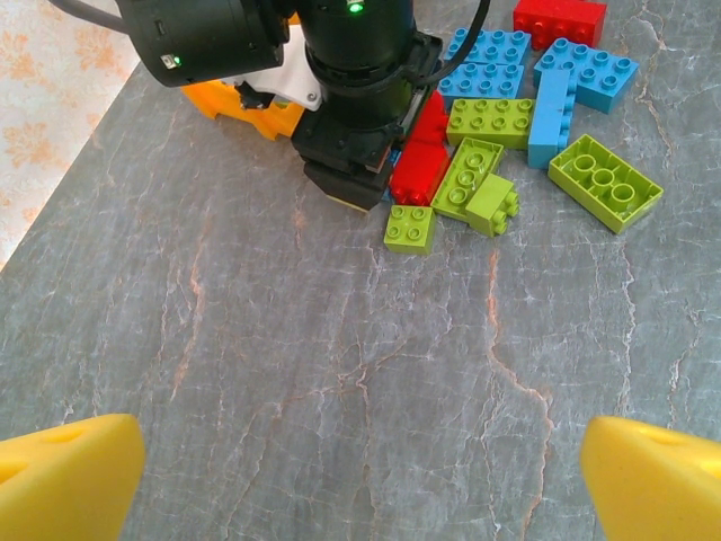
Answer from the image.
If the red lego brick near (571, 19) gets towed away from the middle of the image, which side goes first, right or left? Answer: Right.
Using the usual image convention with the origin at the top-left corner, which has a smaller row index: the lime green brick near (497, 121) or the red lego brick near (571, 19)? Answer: The red lego brick.
